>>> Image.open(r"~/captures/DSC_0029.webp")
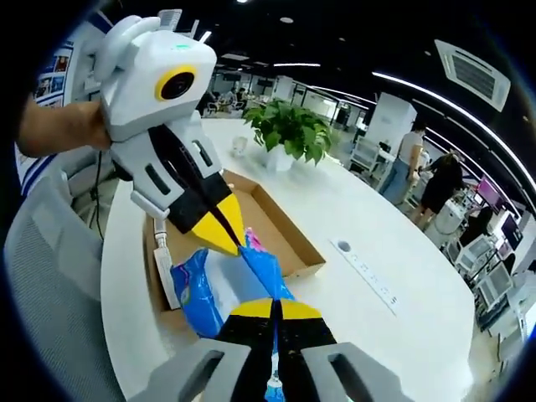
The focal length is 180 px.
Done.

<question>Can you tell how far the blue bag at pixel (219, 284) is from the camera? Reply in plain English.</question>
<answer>5.1 inches from the camera.</answer>
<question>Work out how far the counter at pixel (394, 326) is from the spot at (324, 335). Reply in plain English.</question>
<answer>Just about 15.7 inches.</answer>
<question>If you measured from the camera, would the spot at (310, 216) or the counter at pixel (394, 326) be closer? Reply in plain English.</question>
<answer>The counter at pixel (394, 326) is in front.</answer>
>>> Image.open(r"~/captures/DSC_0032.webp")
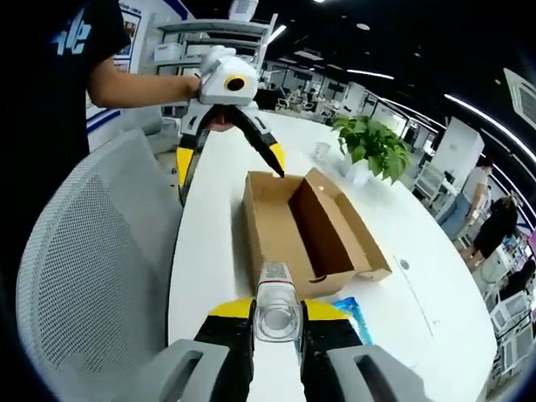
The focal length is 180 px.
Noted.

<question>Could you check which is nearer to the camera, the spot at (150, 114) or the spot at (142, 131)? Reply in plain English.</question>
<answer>The spot at (142, 131) is the nearer one.</answer>
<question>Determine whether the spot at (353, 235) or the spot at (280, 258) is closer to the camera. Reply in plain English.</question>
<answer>The spot at (280, 258) is closest.</answer>
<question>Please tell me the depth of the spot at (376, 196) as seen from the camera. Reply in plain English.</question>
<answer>About 28.3 inches.</answer>
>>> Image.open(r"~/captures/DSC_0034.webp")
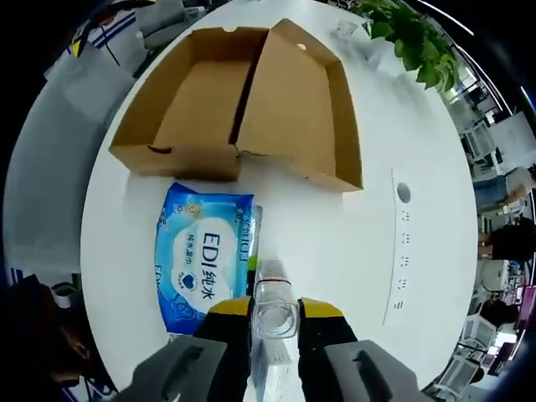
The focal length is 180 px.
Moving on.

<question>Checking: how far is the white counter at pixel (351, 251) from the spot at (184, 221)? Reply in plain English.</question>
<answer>Around 9.0 inches, point to point.</answer>
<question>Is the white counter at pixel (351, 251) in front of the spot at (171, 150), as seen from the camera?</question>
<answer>No</answer>
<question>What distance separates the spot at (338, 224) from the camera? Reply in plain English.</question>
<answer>Close to 9.5 inches.</answer>
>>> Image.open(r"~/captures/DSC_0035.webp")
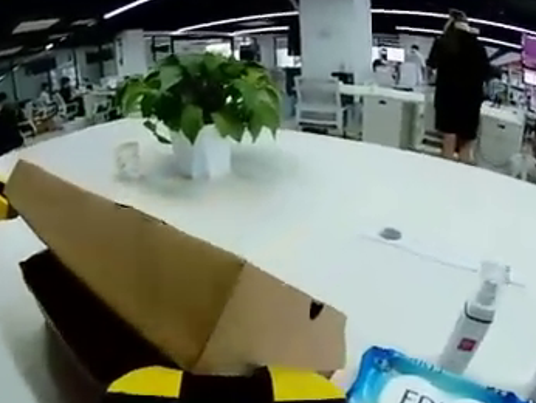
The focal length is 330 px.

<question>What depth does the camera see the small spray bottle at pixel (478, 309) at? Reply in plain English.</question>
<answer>Estimated at 8.8 inches.</answer>
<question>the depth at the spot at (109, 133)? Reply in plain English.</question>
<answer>Roughly 53.6 inches from the viewpoint.</answer>
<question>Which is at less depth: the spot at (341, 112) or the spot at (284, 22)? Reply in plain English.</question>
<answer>The closer one is the spot at (341, 112).</answer>
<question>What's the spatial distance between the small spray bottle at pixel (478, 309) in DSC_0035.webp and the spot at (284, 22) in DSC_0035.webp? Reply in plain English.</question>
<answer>Looks like 245.1 inches.</answer>
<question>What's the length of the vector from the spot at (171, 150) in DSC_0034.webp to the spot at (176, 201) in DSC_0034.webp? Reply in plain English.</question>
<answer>My estimate is 2.3 inches.</answer>
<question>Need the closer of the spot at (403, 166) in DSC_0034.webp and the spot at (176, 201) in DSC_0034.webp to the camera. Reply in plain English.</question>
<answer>Pretty sure it's the spot at (176, 201) in DSC_0034.webp.</answer>
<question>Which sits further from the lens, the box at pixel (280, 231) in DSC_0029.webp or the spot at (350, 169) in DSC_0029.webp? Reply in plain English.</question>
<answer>Looks like the spot at (350, 169) in DSC_0029.webp.</answer>
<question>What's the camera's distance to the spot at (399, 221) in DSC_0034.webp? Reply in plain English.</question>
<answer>Estimated at 10.4 inches.</answer>
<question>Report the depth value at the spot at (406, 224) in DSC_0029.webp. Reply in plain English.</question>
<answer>Looks like 27.5 inches.</answer>
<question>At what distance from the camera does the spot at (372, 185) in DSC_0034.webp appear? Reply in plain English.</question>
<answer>That's 10.4 inches.</answer>
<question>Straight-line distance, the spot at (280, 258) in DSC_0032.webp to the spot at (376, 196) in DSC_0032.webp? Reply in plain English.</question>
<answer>They're about 23.4 inches apart.</answer>
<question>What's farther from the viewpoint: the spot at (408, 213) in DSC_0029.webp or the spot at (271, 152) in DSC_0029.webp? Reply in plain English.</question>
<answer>It's the spot at (408, 213) in DSC_0029.webp.</answer>
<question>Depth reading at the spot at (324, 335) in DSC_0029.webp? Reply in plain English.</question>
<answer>Roughly 2.5 inches.</answer>
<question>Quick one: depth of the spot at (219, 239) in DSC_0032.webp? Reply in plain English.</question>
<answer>It's roughly 14.8 inches from the lens.</answer>
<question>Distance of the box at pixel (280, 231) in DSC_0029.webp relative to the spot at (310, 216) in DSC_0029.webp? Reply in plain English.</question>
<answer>My estimate is 6.1 inches.</answer>
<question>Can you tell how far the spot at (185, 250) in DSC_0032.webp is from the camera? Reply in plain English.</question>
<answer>Depth: 13.1 inches.</answer>
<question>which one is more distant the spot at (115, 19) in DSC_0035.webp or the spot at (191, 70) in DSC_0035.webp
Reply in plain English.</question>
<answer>It would be the spot at (115, 19) in DSC_0035.webp.</answer>
